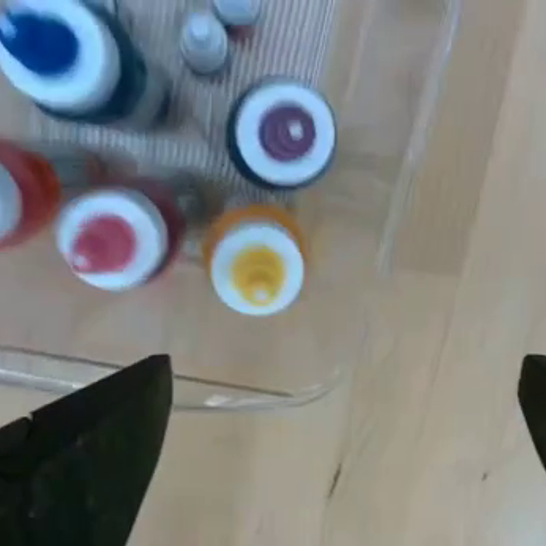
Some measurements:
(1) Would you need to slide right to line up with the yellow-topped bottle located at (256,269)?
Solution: Nope
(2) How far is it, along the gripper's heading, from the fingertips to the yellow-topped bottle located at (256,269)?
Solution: 0.061m
